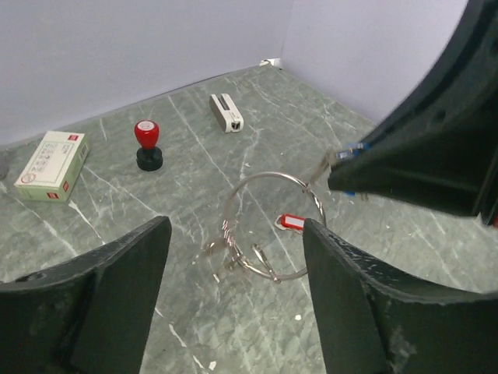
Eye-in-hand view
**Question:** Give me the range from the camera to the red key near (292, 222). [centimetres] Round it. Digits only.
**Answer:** 46

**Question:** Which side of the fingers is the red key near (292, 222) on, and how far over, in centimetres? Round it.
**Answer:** right by 6

